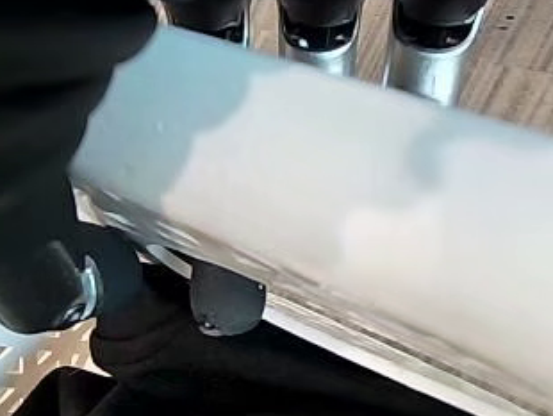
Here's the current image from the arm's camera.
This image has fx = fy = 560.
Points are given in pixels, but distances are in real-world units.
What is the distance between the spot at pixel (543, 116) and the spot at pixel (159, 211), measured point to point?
881 millimeters
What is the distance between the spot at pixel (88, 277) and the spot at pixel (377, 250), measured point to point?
55 millimeters
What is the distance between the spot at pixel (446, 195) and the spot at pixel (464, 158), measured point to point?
5 millimeters
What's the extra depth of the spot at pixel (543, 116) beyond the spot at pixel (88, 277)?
758 millimeters
